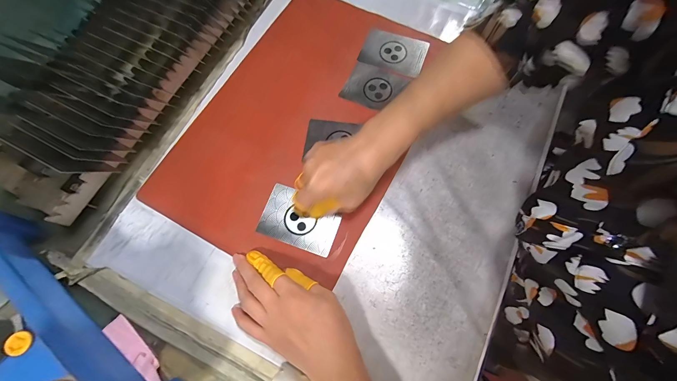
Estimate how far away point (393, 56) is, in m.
0.406
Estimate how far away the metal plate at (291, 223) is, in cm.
34.2
